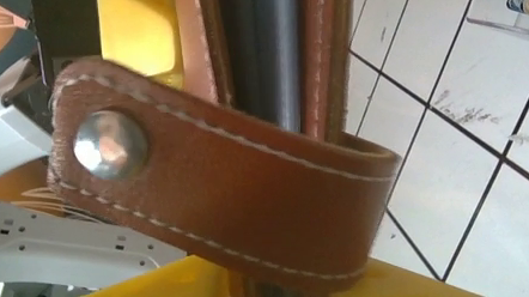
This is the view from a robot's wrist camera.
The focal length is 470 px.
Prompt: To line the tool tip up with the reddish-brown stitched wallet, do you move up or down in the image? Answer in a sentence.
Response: Judging by the wrist camera, the tool tip reaches alignment with the reddish-brown stitched wallet by moving up.

